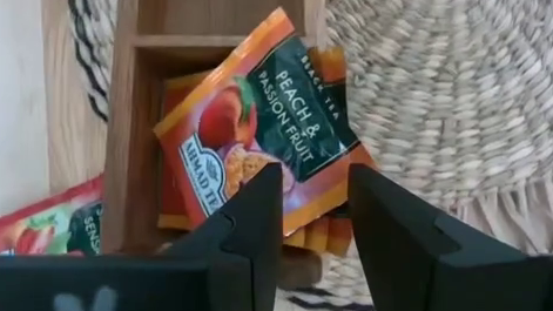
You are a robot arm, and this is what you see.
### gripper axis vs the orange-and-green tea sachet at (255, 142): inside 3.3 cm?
yes

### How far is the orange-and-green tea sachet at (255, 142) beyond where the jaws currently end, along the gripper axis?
1.9 cm

